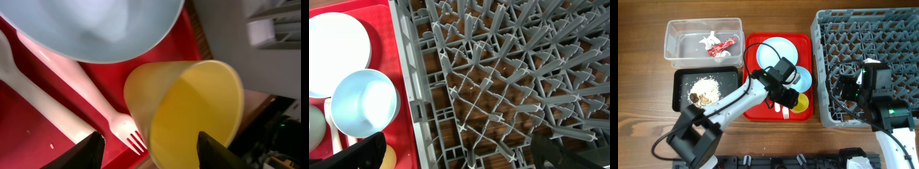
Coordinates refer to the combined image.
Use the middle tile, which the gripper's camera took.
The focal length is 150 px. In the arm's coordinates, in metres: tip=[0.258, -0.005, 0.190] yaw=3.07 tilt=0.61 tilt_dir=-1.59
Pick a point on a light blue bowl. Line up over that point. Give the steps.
Light blue bowl: pixel (365, 103)
Spot straight below the gripper: (461, 121)
Offset right in the picture ≈ -0.193 m
Offset up in the picture ≈ 0.033 m
Picture right, in the arm's axes = (cos(yaw), sin(yaw)) = (cos(3.07), sin(3.07)) = (-0.997, 0.072)
Picture up, in the arm's axes = (-sin(yaw), cos(yaw)) = (-0.072, -0.997)
Move = offset right · picture right + offset up · picture up = -0.193 · (-0.997, 0.072) + 0.033 · (-0.072, -0.997) = (0.190, -0.047) m
Goal = tip + move = (0.258, -0.005) + (0.190, -0.047) = (0.448, -0.052) m
Length of the move = √(0.190² + (-0.047)²) = 0.196 m
Lined up to begin with (within 0.02 m)? 0.196 ≥ 0.02, so no
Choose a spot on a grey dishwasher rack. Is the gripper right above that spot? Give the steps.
Grey dishwasher rack: pixel (497, 70)
Spot straight below the gripper: (461, 121)
Offset right in the picture ≈ 0.071 m
Offset up in the picture ≈ 0.100 m
Picture right, in the arm's axes = (cos(yaw), sin(yaw)) = (cos(3.07), sin(3.07)) = (-0.997, 0.072)
Picture up, in the arm's axes = (-sin(yaw), cos(yaw)) = (-0.072, -0.997)
Move = offset right · picture right + offset up · picture up = 0.071 · (-0.997, 0.072) + 0.100 · (-0.072, -0.997) = (-0.078, -0.095) m
Goal = tip + move = (0.258, -0.005) + (-0.078, -0.095) = (0.180, -0.100) m
Length of the move = √((-0.078)² + (-0.095)²) = 0.123 m
Lined up (within 0.02 m)? 0.123 ≥ 0.02, so no
